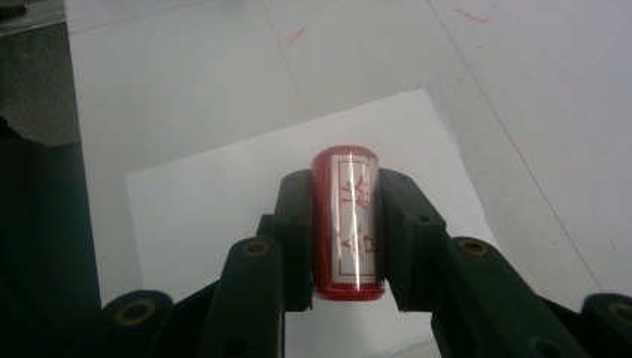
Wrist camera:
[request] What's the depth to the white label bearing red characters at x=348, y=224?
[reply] Around 8.7 centimeters.
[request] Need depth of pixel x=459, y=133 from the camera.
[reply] Pixel x=459, y=133 sits about 16.0 centimeters away.
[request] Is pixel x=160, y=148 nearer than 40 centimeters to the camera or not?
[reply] yes
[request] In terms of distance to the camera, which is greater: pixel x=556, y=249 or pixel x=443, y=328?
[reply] My answer is pixel x=556, y=249.
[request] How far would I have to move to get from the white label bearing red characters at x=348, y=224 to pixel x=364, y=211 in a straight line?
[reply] About 0.6 centimeters.
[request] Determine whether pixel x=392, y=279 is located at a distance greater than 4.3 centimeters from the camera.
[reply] yes
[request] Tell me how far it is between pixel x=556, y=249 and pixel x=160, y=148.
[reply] Estimated: 18.6 centimeters.
